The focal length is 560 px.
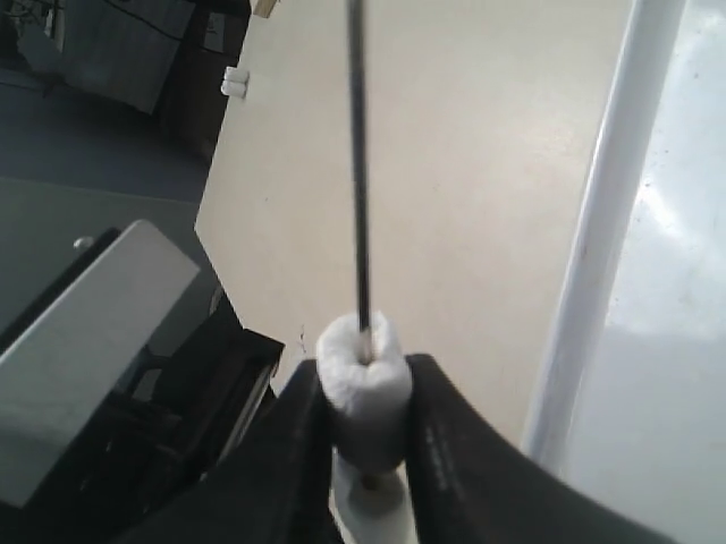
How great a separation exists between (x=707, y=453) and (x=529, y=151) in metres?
0.153

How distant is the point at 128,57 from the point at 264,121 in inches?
44.62

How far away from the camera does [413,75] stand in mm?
375

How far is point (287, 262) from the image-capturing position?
1.678 feet

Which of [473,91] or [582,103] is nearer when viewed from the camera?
[582,103]

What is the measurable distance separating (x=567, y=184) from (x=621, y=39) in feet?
0.215

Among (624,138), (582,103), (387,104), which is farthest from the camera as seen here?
(387,104)

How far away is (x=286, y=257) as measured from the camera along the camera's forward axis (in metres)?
0.515

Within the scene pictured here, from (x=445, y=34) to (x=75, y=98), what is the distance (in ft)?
5.511

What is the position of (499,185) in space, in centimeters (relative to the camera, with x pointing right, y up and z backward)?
(7.3, 3.3, -29.7)

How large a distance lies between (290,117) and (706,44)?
38.6cm

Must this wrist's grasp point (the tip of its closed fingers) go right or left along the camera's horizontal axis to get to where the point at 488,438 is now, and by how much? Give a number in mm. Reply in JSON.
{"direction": "right", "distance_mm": 17}

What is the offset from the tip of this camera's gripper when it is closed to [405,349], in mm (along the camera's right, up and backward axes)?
(26, -30, -229)

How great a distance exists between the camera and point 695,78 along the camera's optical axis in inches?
8.50

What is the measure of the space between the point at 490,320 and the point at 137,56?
151.3cm

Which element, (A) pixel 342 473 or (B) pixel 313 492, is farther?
(A) pixel 342 473

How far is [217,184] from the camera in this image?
28.60 inches

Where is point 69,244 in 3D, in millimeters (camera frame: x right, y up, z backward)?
(-687, 9, -1328)

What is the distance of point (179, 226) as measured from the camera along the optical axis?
138.3 centimetres

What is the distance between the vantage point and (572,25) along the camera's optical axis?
26.9 centimetres

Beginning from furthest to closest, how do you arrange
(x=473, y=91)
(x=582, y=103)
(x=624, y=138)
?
(x=473, y=91) → (x=582, y=103) → (x=624, y=138)

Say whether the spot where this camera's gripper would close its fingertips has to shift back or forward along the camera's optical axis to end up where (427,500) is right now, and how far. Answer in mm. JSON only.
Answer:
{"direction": "back", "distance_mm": 29}

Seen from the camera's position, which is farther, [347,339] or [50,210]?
[50,210]

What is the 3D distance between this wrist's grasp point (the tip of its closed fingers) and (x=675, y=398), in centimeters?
14.6

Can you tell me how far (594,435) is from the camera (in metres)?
0.234

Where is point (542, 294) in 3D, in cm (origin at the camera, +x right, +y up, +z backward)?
(8.6, -2.2, -26.6)

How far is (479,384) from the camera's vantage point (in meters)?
0.293
